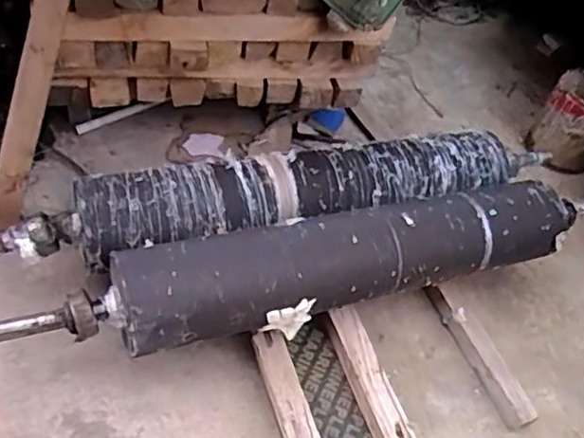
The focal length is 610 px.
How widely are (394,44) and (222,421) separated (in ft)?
5.99

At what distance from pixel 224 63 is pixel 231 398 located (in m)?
0.98

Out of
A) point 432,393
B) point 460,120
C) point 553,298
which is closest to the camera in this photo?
point 432,393

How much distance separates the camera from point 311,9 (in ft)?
5.70

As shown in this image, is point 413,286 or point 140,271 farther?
point 413,286

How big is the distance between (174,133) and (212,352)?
2.712ft

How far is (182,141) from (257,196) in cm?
61.0

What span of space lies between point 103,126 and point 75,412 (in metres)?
1.01

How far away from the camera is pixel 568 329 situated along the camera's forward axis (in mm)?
1802

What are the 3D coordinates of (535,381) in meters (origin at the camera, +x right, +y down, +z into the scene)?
(0.667, 0.446, 1.644)

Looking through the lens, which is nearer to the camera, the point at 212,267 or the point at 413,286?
the point at 212,267

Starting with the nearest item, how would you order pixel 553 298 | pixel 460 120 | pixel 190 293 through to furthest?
1. pixel 190 293
2. pixel 553 298
3. pixel 460 120

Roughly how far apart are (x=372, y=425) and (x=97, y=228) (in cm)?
80.7

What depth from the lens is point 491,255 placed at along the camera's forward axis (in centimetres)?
165.7

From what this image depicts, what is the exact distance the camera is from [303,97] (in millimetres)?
1995

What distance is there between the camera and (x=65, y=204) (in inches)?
71.47

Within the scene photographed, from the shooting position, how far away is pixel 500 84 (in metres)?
2.57

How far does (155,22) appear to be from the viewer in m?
1.66

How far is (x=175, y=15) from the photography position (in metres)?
1.67

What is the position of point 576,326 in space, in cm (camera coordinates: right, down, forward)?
(86.2, 32.6, 181.1)

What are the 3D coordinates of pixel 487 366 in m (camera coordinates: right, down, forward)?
(0.524, 0.395, 1.610)

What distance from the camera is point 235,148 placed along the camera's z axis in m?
2.11
